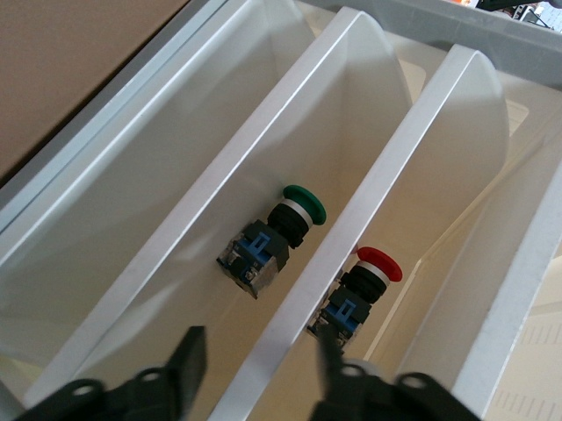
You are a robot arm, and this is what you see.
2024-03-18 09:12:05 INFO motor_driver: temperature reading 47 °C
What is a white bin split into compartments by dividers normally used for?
Sorting and storing small items
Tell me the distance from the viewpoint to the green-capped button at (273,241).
around 8.6 in
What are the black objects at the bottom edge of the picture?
Gripper fingers
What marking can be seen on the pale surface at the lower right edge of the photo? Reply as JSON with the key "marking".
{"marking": "rows of short parallel lines"}
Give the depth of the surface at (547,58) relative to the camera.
around 6.4 in
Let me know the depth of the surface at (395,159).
around 6.1 in
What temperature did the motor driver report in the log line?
The motor driver reported a temperature of 47 °C.
